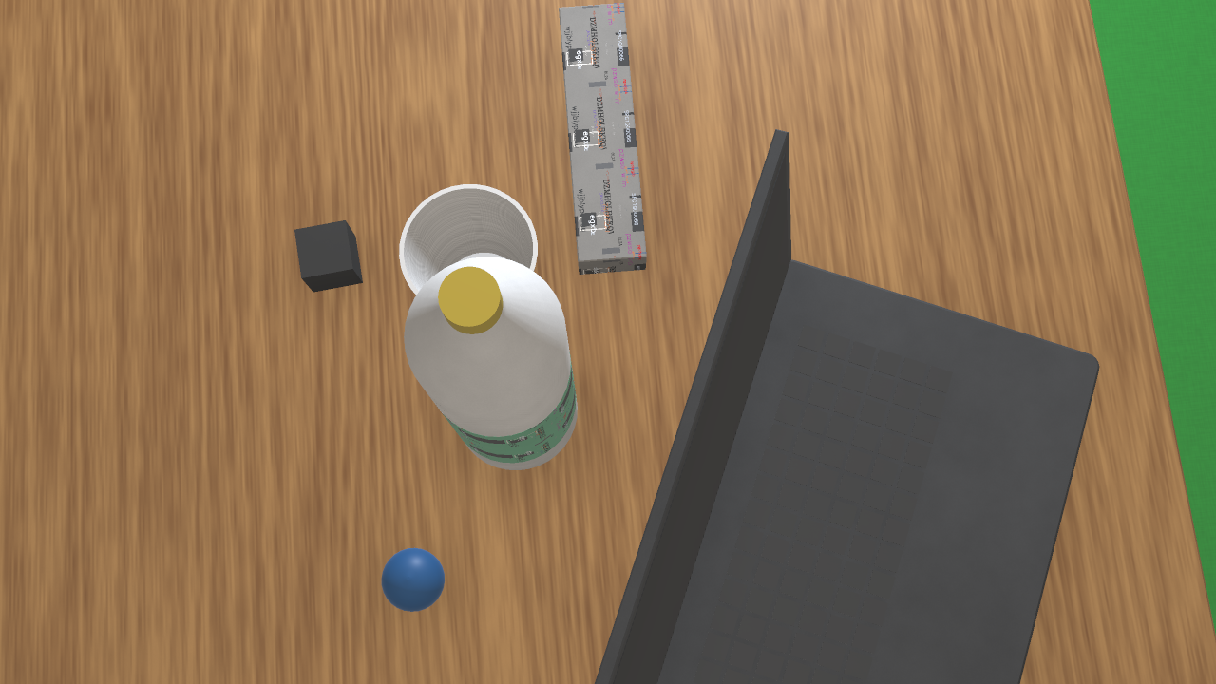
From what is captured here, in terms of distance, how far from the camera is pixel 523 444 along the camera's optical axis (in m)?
0.794

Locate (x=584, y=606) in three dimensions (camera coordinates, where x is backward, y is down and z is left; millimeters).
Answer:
(-880, 184, 16)

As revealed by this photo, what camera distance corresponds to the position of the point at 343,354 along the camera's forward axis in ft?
3.024

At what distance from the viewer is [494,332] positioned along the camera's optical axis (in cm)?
62.9

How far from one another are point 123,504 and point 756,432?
1.482 feet

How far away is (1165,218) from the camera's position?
167.3cm

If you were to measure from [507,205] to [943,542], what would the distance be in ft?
1.246

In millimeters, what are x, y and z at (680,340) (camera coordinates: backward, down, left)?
(-923, -1, -53)

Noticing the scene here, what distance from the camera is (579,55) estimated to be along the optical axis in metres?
0.939

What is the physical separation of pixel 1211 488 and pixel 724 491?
982 millimetres

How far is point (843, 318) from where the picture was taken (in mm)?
914

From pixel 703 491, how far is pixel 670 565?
0.233ft

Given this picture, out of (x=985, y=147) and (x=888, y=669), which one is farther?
(x=985, y=147)

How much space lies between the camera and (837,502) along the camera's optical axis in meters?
0.883

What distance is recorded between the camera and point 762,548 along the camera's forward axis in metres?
0.877

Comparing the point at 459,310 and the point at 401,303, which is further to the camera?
the point at 401,303
